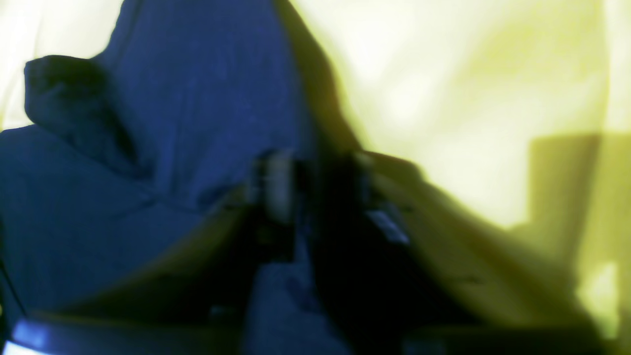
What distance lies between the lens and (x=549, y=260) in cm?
8.4

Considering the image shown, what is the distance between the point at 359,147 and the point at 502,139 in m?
0.05

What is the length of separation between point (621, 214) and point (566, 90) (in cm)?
4.1

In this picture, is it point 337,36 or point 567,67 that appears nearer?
point 567,67

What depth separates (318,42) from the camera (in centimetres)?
12.1

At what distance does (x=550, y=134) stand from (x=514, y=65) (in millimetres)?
26

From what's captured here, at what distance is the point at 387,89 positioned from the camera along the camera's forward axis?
4.42 inches

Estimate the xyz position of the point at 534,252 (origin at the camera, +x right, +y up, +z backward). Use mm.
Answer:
(69, -24, -85)

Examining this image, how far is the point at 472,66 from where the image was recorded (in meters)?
0.10

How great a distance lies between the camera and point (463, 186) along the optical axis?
0.10m

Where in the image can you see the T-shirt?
(197, 99)

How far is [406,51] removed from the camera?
4.28 inches

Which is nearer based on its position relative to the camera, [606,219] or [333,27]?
[606,219]

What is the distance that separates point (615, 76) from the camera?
0.08 m

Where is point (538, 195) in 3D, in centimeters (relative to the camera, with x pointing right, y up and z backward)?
(7.3, -0.6, -8.8)

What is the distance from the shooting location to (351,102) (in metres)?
0.11

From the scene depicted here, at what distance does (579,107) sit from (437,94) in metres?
0.04
